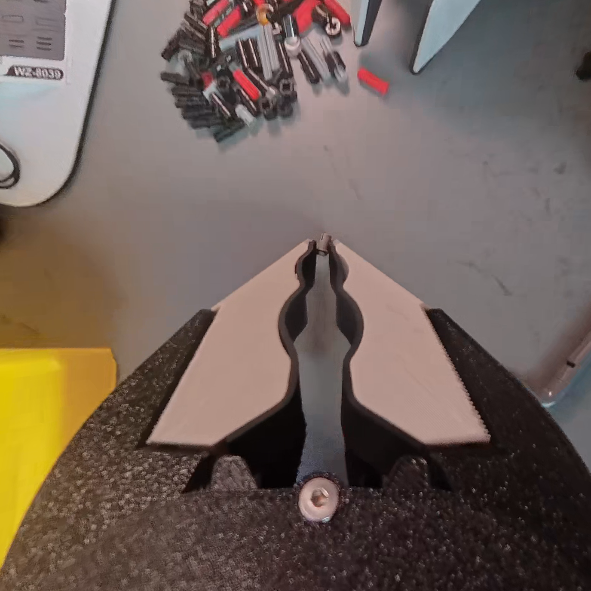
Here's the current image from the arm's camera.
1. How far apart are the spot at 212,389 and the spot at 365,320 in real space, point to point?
Approx. 1.6 inches
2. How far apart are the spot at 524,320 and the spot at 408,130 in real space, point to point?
Approx. 3.9 inches
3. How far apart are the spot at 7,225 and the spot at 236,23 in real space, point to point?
Approx. 6.3 inches
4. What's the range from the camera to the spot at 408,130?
Approx. 6.0 inches
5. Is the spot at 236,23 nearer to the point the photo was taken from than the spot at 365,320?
Nope
